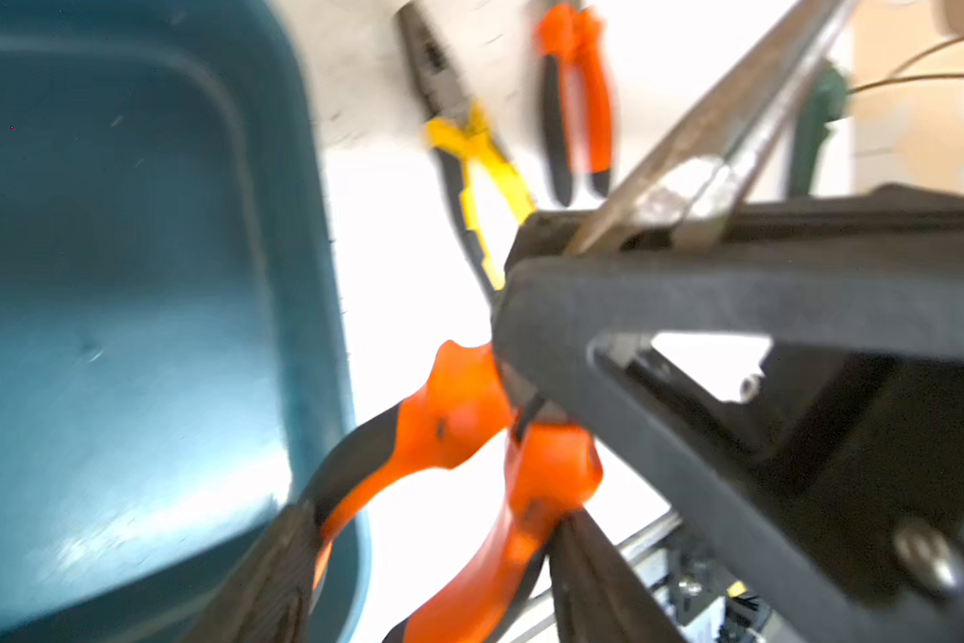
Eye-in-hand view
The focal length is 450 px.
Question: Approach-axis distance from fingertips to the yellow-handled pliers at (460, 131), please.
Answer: Around 17.7cm forward.

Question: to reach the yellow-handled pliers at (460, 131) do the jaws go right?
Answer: yes

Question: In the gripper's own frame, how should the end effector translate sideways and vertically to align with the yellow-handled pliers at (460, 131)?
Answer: You'd move 1.4cm right and 4.4cm up.

